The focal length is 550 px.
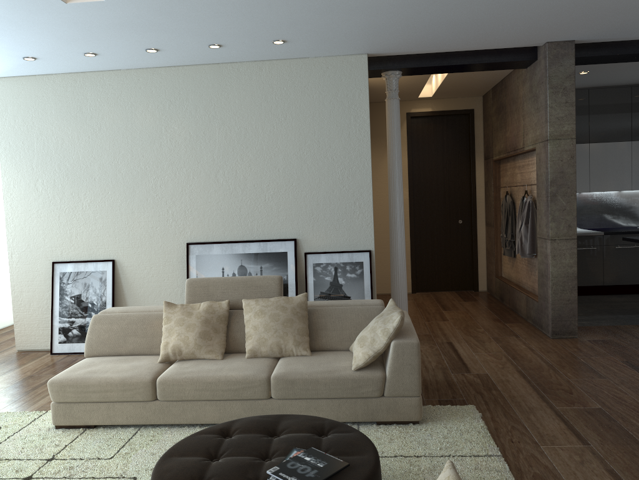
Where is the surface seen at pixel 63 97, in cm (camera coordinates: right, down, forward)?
(-273, -152, 592)

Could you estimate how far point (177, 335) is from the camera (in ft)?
13.5

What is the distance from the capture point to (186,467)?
248 centimetres

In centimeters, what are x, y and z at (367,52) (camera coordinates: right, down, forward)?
(48, -190, 562)

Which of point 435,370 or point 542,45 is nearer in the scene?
point 435,370

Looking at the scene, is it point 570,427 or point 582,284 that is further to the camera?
point 582,284

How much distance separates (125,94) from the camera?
5865 millimetres

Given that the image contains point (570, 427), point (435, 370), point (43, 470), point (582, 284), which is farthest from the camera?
point (582, 284)

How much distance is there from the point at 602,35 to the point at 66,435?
578 centimetres

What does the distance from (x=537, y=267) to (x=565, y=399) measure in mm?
2605

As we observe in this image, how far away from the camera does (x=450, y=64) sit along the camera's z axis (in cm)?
587

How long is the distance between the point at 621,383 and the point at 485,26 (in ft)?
10.5

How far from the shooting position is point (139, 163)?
5.91 metres

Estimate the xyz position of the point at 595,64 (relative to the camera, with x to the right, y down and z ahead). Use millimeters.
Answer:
(3295, -2093, 6618)

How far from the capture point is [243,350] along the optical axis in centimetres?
423

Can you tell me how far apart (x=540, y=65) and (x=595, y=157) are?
120 inches

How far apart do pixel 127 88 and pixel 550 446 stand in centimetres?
512

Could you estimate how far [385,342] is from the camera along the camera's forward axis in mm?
3669

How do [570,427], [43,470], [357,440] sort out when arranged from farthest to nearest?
[570,427] > [43,470] > [357,440]

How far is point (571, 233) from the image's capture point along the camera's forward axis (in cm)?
562

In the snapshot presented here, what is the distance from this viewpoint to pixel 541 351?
528 centimetres

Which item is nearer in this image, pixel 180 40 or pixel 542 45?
pixel 180 40

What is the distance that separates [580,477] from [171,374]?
2.58 m
